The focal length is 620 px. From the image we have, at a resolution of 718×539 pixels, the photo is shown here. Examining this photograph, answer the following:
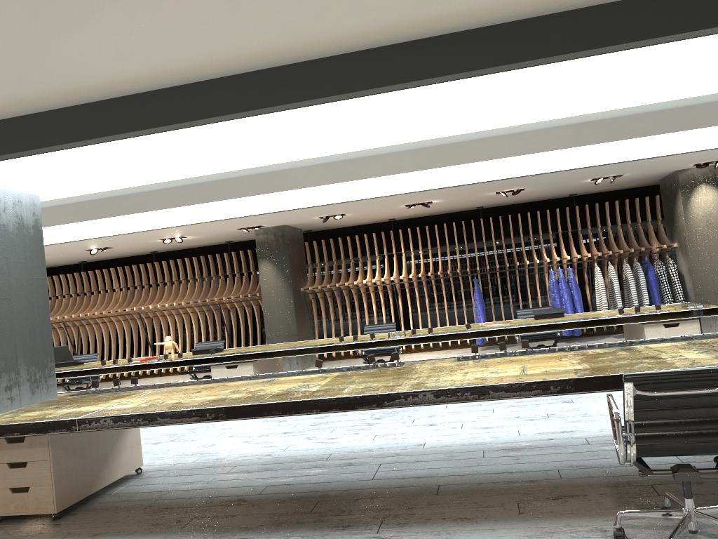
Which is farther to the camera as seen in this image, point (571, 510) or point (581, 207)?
point (581, 207)

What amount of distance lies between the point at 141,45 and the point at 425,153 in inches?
145

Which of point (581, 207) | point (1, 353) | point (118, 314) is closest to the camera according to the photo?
point (1, 353)

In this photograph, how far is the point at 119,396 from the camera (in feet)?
16.4

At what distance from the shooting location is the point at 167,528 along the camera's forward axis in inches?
156

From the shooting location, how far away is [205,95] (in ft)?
12.7

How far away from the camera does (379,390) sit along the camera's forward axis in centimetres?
385

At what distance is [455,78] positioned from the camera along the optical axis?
12.0 feet

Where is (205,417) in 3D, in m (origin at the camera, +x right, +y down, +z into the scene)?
(-0.96, 0.99, 3.89)

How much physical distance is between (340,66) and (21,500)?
147 inches

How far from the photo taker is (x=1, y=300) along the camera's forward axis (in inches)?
195

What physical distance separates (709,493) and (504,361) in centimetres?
146

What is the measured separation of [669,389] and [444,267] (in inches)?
652

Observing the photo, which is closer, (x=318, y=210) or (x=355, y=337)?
(x=355, y=337)

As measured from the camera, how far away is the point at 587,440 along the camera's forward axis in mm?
4876

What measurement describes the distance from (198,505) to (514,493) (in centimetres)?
217

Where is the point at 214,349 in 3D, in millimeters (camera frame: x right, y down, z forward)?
(-1952, 1233, 8423)

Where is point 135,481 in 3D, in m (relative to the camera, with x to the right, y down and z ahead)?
(-1.87, 1.86, 5.22)

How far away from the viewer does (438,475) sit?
4.43m

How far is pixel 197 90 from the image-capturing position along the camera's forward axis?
3.88 m

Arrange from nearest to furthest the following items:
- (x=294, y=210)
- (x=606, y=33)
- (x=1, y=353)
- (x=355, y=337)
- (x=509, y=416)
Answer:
(x=606, y=33) → (x=1, y=353) → (x=509, y=416) → (x=355, y=337) → (x=294, y=210)

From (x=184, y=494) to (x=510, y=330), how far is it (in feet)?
14.5

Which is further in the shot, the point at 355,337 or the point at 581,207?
the point at 581,207
